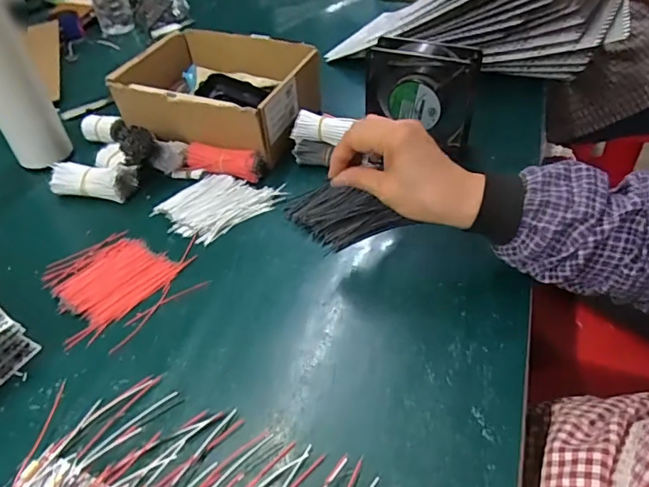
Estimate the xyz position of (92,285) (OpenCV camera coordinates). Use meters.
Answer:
(-0.220, 0.039, 0.460)

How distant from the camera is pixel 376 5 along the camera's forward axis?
117.7 centimetres

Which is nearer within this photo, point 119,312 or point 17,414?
point 17,414

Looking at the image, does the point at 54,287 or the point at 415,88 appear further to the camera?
the point at 415,88

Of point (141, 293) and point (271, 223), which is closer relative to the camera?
point (141, 293)

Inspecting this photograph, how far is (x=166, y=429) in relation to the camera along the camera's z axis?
1.164ft

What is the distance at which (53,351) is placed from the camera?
0.41 meters

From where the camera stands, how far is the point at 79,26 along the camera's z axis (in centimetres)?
94.7

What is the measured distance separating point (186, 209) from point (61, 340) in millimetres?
180

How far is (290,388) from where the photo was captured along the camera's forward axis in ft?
1.22

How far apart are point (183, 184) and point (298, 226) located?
16.7 centimetres

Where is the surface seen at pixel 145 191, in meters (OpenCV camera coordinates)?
(-0.210, -0.061, 0.569)

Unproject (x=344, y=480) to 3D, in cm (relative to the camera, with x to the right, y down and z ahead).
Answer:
(1.3, 15.5, 31.9)

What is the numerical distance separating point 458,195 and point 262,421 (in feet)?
0.75

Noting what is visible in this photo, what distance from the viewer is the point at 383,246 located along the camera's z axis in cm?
47.3

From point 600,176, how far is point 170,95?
465 millimetres

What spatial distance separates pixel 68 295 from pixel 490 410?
0.38 meters

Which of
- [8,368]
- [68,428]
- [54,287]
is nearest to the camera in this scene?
[68,428]

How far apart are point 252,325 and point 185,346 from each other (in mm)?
57

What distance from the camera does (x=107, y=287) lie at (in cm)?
45.7

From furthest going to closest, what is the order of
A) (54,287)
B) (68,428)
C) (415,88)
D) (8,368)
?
(415,88), (54,287), (8,368), (68,428)

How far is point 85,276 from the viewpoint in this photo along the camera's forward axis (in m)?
0.47

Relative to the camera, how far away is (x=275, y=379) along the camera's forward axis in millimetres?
379
